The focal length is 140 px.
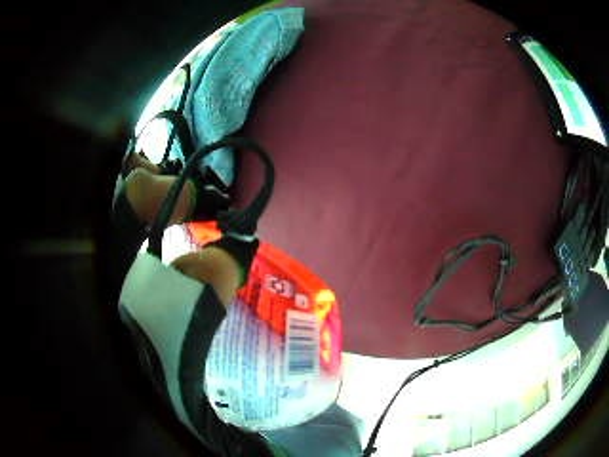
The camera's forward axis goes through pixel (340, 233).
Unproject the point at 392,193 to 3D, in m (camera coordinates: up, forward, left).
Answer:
(0.029, 0.100, -0.038)

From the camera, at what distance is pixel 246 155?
129mm

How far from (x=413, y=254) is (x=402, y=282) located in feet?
0.121

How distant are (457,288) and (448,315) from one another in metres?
0.050

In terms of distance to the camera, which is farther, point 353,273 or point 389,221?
point 353,273

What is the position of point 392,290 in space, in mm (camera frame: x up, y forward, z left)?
(-61, 143, -56)

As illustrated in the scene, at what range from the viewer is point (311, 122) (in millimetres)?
96

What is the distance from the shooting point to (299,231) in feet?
0.499

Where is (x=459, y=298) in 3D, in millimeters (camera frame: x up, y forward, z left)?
(-71, 119, -131)

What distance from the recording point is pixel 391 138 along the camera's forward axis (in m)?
0.082

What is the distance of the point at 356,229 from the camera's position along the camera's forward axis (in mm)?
125

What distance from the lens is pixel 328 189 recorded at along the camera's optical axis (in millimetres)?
118

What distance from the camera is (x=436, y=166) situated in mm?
79

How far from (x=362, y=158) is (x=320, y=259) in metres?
0.112

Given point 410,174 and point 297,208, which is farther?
point 297,208

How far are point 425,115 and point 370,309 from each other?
0.207 m

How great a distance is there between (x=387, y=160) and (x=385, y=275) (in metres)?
0.104

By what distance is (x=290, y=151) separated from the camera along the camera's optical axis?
114 millimetres

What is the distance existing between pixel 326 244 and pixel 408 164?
10.3 centimetres

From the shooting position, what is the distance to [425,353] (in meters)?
0.195

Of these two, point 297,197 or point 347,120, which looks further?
point 297,197
